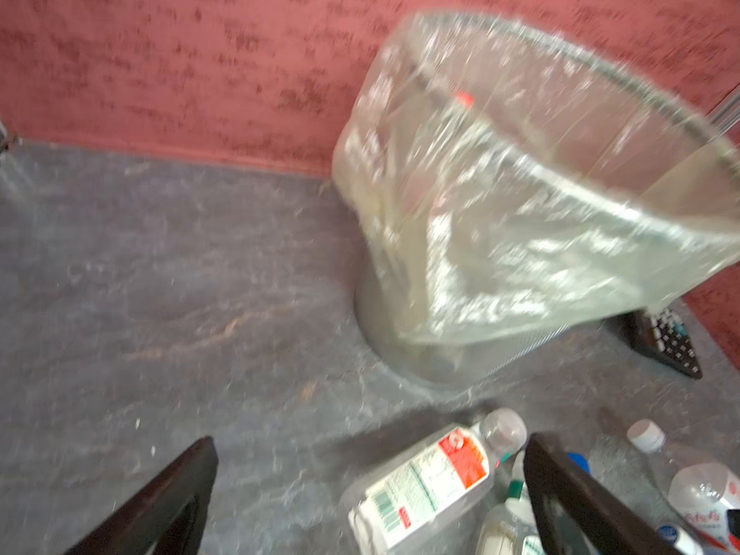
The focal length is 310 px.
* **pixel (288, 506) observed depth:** 28.2 cm
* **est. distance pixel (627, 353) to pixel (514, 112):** 39.7 cm
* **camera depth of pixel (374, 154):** 19.1 cm
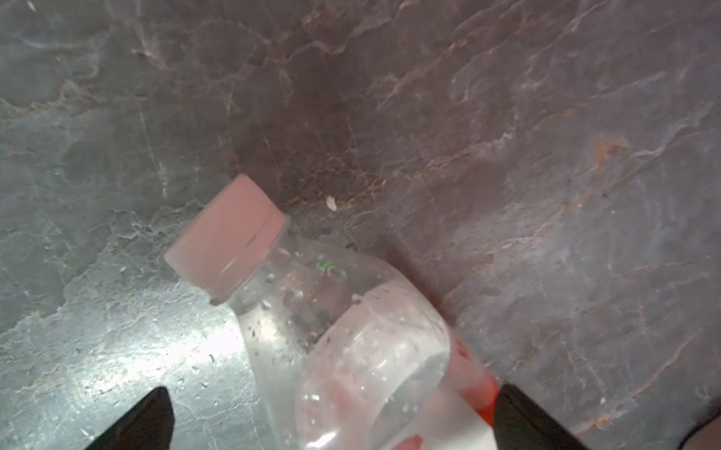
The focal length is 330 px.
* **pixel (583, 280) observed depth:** 17.9 cm
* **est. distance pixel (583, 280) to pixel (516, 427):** 12.0 cm
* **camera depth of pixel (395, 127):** 13.3 cm
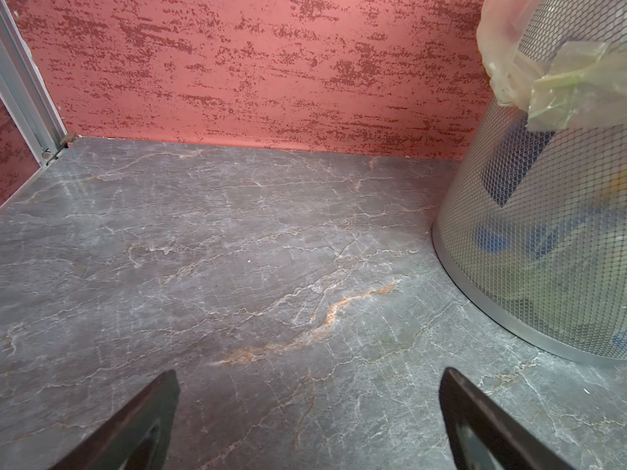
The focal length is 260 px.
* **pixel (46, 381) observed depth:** 16.4 cm
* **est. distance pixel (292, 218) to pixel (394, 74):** 26.5 cm
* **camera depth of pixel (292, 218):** 30.6 cm
